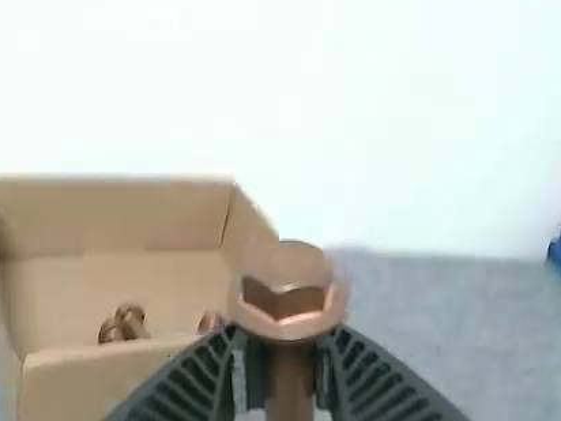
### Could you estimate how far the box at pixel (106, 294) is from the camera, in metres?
0.457 metres

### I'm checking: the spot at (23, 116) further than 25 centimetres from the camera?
yes

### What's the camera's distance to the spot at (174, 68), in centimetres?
47.9 centimetres

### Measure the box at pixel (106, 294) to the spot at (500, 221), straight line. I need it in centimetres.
42.7 centimetres

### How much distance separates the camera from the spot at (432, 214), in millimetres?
630 millimetres

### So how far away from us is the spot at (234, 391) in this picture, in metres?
0.116 metres

